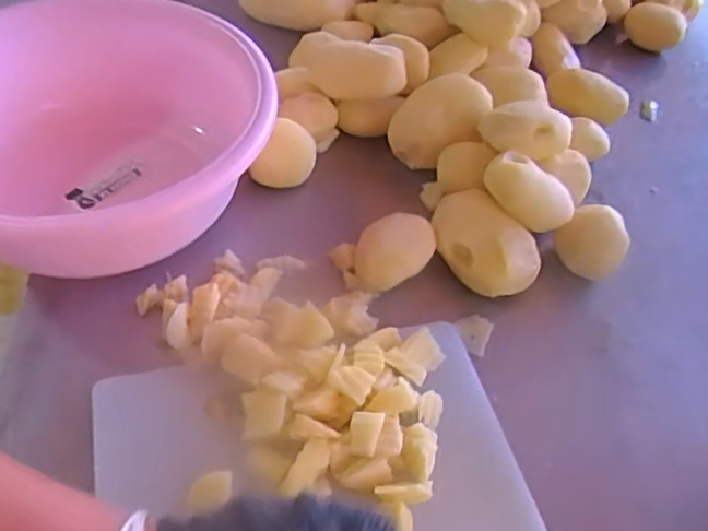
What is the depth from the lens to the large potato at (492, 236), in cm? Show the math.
Edge pixels: (438, 204), (529, 287)
Physical size across the view ≈ 9.6 cm
Apparent size = √((529 − 438)² + (287 − 204)²) = 123 px
Focal length ≈ 690 px
Depth = focal length × physical size ÷ apparent size = 690 × 9.6 ÷ 123 = 53.9 cm
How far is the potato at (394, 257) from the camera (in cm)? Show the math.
Edge pixels: (354, 250), (435, 250)
Physical size across the view ≈ 6.2 cm
Apparent size = 435 − 354 = 81 px
Depth = focal length × physical size ÷ apparent size = 690 × 6.2 ÷ 81 = 52.8 cm
